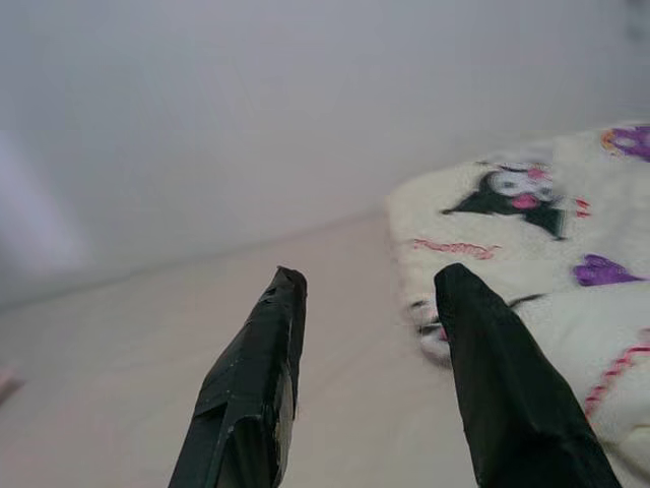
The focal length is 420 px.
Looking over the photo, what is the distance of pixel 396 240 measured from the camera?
77.7 cm

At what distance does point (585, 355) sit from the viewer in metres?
0.417

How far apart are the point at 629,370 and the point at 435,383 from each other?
230 mm

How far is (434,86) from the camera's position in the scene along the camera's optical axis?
34.28 inches

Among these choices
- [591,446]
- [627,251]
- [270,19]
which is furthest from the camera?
[270,19]

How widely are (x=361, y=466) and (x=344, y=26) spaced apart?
0.769 meters

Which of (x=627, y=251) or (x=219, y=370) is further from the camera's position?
(x=627, y=251)

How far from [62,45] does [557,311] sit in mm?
981

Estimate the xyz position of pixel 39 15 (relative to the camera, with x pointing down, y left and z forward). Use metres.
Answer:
(-0.443, 0.559, 0.801)

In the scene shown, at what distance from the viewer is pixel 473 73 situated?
2.823 feet

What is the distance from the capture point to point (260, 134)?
90.8 cm

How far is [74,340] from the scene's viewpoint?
3.010ft

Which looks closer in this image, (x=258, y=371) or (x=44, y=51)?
(x=258, y=371)

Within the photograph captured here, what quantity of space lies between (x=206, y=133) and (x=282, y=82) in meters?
0.200

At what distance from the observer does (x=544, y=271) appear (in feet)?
1.958

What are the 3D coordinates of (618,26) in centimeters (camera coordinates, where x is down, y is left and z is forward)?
(-44.0, -58.4, 83.5)

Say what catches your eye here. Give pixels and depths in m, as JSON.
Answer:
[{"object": "blanket", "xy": [527, 215], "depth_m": 0.717}]

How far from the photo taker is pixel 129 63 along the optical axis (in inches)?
32.98
